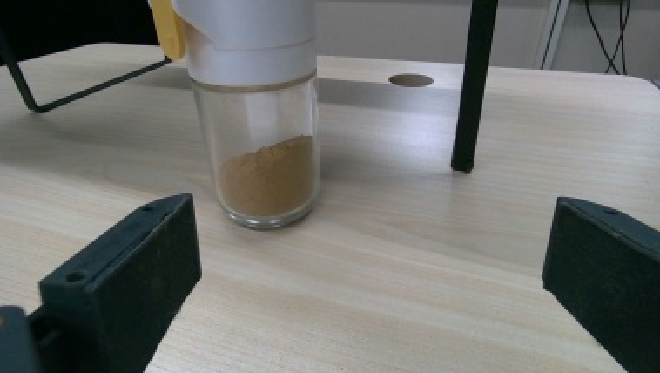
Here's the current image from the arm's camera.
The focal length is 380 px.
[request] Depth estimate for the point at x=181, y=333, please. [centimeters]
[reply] 16.5cm
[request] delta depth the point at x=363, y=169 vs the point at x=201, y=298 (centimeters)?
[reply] 10.4cm
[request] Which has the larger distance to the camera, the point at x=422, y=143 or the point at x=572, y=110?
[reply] the point at x=572, y=110
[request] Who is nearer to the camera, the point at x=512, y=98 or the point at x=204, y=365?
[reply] the point at x=204, y=365
